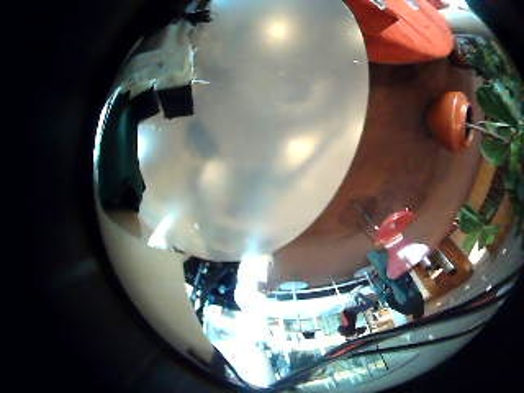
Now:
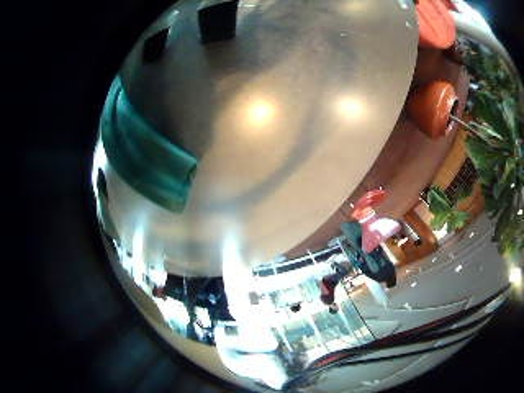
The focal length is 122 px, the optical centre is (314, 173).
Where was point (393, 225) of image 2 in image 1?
[424, 250]
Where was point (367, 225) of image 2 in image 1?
[395, 250]
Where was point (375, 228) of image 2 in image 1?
[404, 254]
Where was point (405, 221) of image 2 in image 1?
[440, 251]
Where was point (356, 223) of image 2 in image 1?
[383, 250]
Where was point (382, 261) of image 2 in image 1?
[410, 292]
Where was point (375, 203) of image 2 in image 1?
[402, 225]
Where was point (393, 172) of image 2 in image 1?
[423, 195]
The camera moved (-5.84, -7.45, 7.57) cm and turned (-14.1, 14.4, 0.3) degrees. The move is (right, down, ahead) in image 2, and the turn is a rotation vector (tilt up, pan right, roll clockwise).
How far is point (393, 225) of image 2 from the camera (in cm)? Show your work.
Same point in image 1: (424, 250)
Lens distortion: too large to triangulate
Estimated depth ≈ 108.7 cm
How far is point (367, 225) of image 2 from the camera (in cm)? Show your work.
Same point in image 1: (395, 250)
Lens distortion: too large to triangulate
Estimated depth ≈ 117.2 cm
